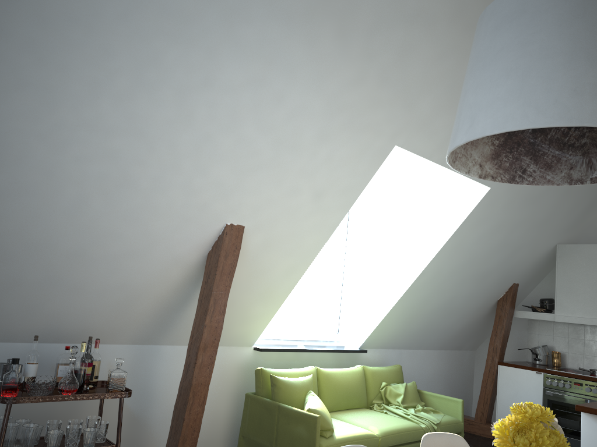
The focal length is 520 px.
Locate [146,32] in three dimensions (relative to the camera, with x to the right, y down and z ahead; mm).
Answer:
(-724, -911, 2466)

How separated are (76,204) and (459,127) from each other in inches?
83.7

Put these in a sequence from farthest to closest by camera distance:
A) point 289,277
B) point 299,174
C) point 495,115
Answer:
point 289,277 > point 299,174 > point 495,115

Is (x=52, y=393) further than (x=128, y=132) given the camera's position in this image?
Yes

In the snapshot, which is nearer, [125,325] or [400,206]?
[125,325]

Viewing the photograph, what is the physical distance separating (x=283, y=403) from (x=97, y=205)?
2128mm

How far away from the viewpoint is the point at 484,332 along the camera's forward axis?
22.5ft

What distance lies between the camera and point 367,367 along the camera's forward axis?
514cm

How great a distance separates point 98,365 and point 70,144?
1536mm

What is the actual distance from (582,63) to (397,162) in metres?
2.74

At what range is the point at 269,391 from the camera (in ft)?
13.7

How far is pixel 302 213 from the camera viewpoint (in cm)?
377

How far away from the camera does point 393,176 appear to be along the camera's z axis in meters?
4.65

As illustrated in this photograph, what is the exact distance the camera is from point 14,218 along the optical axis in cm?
276

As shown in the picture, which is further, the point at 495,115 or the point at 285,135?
the point at 285,135

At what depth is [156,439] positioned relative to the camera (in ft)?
12.9

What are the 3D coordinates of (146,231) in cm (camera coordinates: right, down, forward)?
(-95, 5, 322)

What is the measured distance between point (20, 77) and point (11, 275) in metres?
1.22

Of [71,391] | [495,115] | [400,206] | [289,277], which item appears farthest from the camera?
[400,206]

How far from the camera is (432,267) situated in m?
5.14

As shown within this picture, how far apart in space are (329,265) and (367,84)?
10389 mm

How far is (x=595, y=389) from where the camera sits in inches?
209

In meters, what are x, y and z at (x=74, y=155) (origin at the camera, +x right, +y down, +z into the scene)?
(-1.17, -0.35, 2.69)
